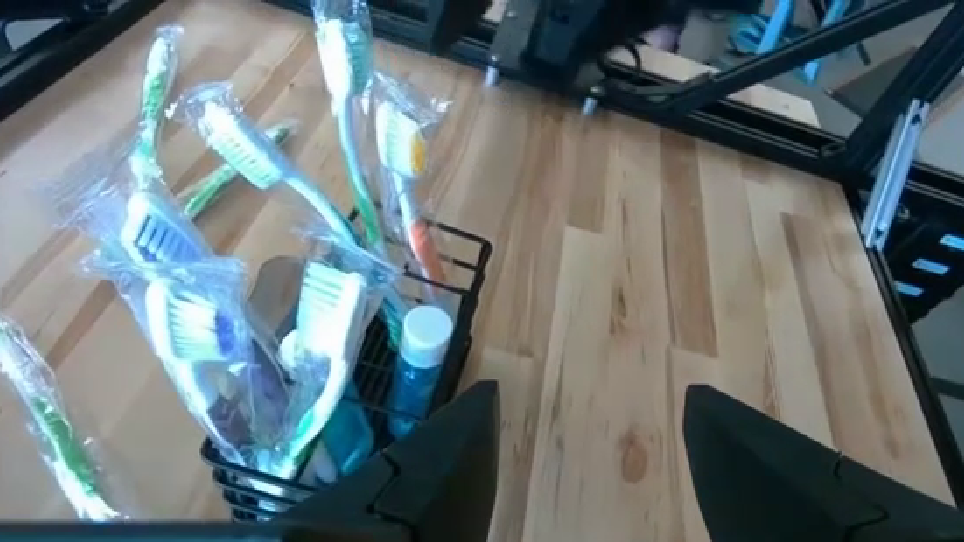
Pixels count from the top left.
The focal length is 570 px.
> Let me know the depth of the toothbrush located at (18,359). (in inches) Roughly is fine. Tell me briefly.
Somewhere near 12 inches.
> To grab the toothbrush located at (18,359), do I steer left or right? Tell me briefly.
The toothbrush located at (18,359)? left.
